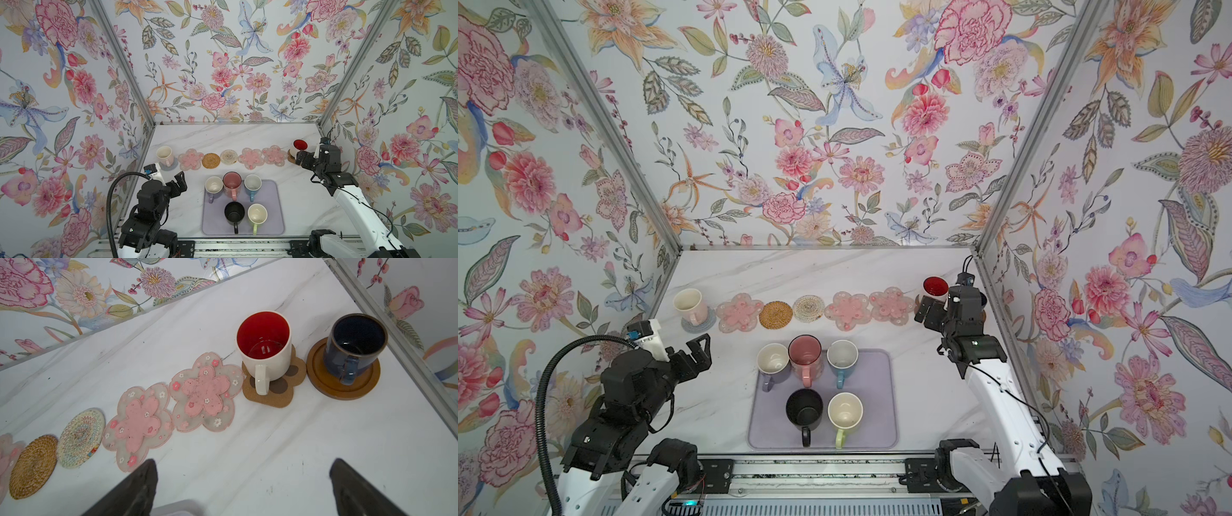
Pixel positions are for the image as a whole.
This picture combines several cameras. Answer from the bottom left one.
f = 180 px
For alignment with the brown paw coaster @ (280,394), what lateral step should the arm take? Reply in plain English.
The sideways correction needed to align the end effector with the brown paw coaster @ (280,394) is 2.7 inches right.
